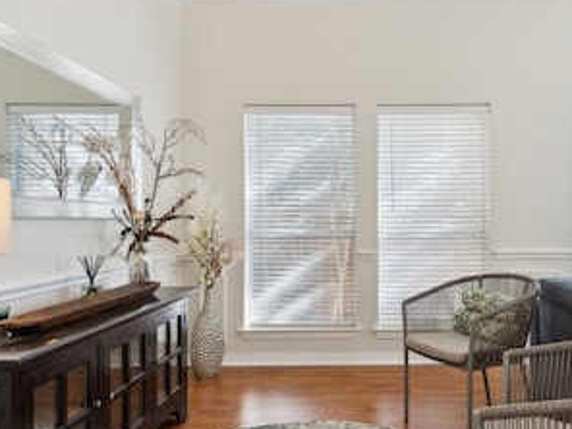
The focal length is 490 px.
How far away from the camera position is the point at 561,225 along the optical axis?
369 cm

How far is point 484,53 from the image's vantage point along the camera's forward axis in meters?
3.81

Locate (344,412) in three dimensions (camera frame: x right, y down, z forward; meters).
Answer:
(0.38, 1.20, 2.96)

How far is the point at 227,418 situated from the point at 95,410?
3.58 feet

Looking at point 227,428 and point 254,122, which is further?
point 254,122

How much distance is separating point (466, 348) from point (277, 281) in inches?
74.2

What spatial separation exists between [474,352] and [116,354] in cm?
167

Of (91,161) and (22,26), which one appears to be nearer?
(22,26)

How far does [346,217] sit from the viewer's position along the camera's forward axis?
3.99 m

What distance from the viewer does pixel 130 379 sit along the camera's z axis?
2.38 m

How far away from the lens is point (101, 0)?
303 centimetres

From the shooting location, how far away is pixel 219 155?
13.6 feet

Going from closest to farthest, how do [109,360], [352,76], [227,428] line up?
1. [109,360]
2. [227,428]
3. [352,76]

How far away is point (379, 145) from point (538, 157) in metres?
1.28

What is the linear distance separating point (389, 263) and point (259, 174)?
1275 mm

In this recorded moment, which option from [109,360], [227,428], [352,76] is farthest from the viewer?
[352,76]

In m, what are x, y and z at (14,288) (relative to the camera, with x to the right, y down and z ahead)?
(-1.13, 0.32, 2.34)

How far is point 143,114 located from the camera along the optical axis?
140 inches

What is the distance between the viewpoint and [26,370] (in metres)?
1.68

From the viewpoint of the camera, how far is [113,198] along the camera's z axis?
10.2 ft

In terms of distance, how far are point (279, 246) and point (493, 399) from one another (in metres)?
1.96

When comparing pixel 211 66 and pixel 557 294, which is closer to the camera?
pixel 557 294

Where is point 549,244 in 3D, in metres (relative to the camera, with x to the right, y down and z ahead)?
(2.14, 0.24, 3.70)
